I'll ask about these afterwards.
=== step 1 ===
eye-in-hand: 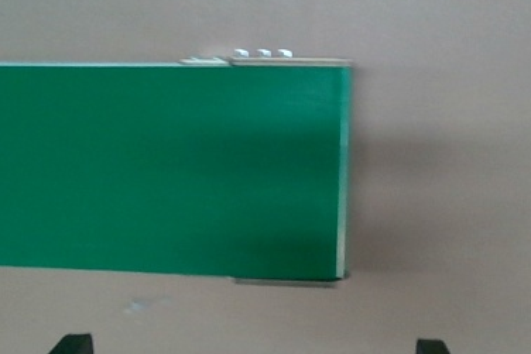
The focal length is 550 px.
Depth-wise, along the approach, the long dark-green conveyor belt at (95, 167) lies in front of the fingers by 8.8 inches.
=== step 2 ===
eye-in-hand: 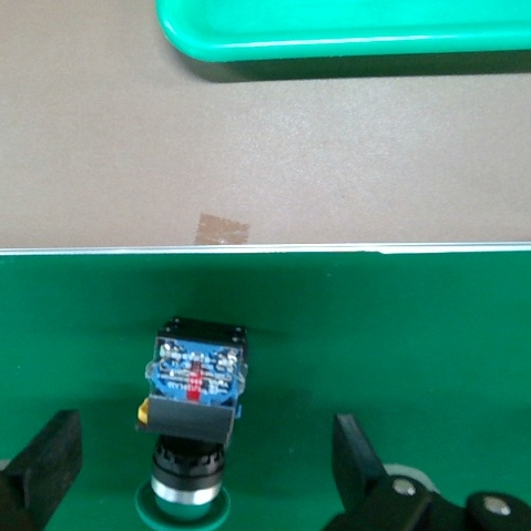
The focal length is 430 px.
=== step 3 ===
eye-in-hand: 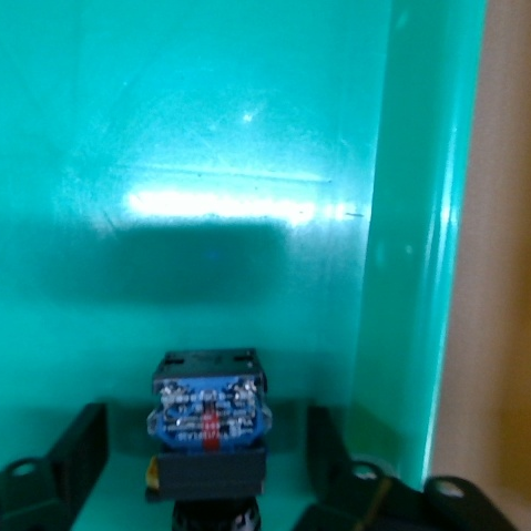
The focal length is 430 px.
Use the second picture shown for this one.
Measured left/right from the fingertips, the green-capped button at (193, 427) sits 0.2 inches left.
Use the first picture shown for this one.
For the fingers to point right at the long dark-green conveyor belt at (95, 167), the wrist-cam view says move up.
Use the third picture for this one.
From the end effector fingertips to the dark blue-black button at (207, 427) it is 1.5 inches.
